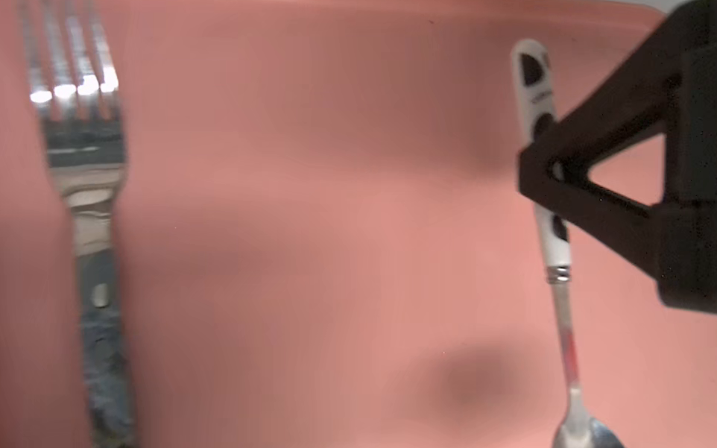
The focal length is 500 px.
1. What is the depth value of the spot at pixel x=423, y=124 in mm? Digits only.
243
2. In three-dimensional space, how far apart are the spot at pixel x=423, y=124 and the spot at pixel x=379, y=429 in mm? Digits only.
131
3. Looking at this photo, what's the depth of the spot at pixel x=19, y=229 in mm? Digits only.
188
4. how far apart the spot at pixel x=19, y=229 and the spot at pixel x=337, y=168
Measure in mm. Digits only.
111
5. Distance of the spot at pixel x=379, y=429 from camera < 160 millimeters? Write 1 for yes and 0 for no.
0
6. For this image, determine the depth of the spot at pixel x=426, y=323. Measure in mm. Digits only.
214
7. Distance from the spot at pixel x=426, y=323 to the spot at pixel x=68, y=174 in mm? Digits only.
142
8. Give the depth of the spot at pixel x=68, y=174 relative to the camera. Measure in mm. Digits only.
194
